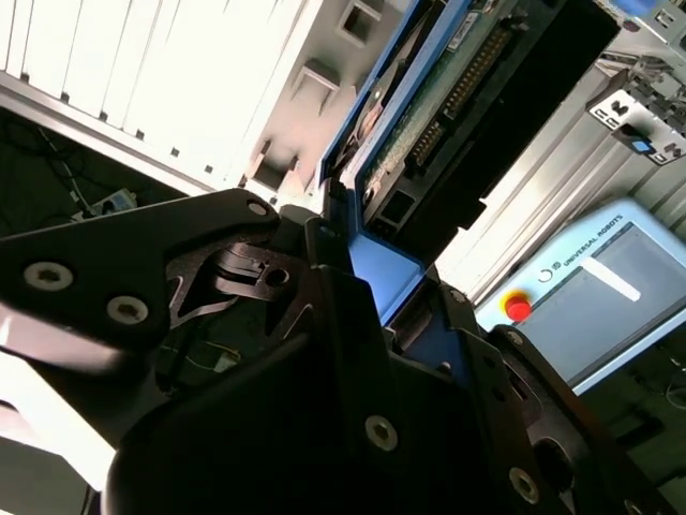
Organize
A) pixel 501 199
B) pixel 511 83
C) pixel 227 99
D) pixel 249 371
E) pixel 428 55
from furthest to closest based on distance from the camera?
1. pixel 501 199
2. pixel 227 99
3. pixel 428 55
4. pixel 511 83
5. pixel 249 371

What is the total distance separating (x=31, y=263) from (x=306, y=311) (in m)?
0.051

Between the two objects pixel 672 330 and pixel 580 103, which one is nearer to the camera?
pixel 580 103

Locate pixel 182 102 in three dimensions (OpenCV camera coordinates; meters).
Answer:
(-0.164, -0.158, 0.436)

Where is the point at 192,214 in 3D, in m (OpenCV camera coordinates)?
(-0.033, -0.009, 0.095)

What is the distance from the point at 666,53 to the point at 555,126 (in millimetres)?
183

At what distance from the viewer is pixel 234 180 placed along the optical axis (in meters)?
0.480

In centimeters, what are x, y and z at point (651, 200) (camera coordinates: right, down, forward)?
(36.4, -6.5, 49.4)

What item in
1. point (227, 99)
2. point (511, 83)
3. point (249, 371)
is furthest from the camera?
point (227, 99)

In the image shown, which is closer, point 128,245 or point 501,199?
point 128,245

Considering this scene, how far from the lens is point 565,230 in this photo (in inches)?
19.00

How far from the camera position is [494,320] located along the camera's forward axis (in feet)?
1.766

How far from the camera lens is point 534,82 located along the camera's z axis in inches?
4.37

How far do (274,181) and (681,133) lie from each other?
354mm

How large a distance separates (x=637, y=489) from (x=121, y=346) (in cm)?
10.4

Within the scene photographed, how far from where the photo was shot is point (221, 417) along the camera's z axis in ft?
0.208

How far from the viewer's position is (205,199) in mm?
102

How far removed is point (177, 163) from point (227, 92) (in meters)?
0.100

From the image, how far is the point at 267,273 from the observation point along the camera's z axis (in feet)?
0.360

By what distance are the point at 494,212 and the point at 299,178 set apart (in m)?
0.232

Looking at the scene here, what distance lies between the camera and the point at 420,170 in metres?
0.129

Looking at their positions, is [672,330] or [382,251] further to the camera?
[672,330]

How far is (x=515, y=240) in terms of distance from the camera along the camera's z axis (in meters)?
0.521
